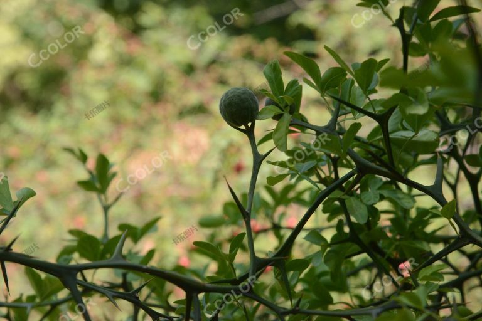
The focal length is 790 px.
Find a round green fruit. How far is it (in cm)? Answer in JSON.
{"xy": [239, 106], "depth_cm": 66.8}
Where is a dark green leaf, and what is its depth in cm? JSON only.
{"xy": [454, 12], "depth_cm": 70.6}
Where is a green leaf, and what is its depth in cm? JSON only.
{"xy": [415, 141], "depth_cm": 67.1}
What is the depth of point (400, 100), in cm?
60.7
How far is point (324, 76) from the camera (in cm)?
67.2
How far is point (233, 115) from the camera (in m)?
0.671
